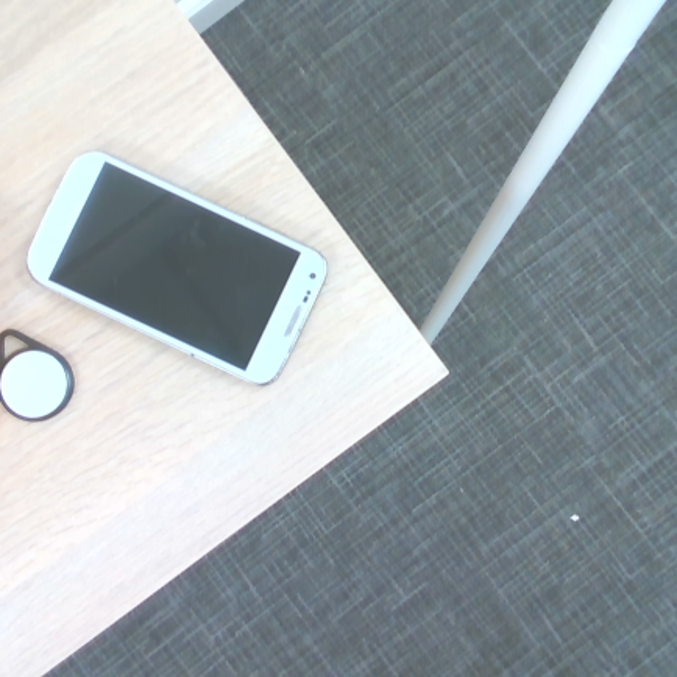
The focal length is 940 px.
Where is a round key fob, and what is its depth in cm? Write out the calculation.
Pixel: (33, 381)
Edges: (35, 340), (35, 421)
Apparent size = 421 − 340 = 81 px
Real size ≈ 3.8 cm
Depth = focal length × real size ÷ apparent size = 940 × 3.8 ÷ 81 = 44.1 cm
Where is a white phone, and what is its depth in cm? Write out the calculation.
Pixel: (175, 269)
Edges: (46, 207), (303, 326)
Apparent size = √((303 − 46)² + (326 − 207)²) = 283 px
Real size ≈ 13.3 cm
Depth = focal length × real size ÷ apparent size = 940 × 13.3 ÷ 283 = 44.2 cm
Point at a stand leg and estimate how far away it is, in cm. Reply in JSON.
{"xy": [563, 133], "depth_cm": 58.0}
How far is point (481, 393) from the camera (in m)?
1.220
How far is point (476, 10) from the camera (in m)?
1.276
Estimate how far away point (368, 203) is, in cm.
126.5
